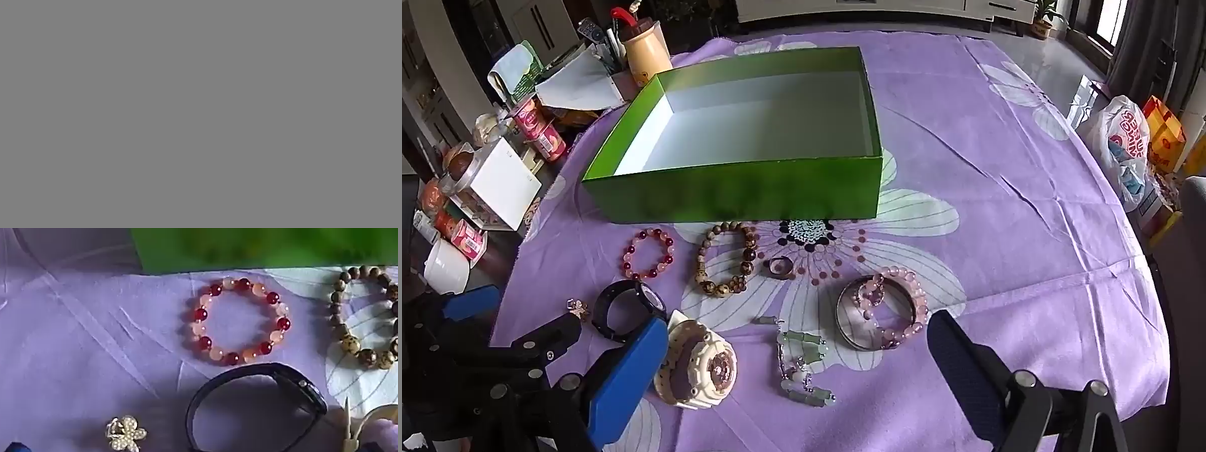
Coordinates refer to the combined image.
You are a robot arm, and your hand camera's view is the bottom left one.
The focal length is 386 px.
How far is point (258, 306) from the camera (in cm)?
23.8
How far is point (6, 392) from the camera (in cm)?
22.7
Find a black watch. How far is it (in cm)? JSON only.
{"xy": [254, 417], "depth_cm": 20.9}
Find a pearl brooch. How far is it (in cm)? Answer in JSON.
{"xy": [126, 434], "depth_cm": 19.9}
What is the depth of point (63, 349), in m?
0.236
